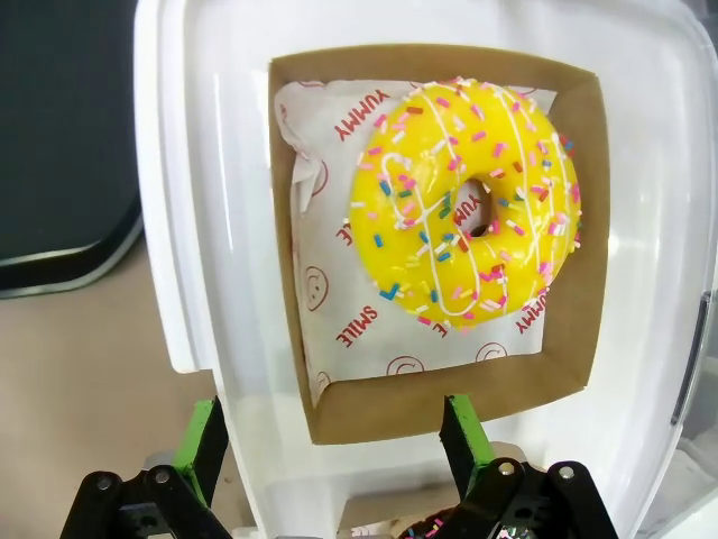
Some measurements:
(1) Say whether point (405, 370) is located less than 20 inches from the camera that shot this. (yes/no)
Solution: Yes
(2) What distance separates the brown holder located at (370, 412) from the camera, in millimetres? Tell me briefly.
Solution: The brown holder located at (370, 412) lies at roughly 165 millimetres from the camera.
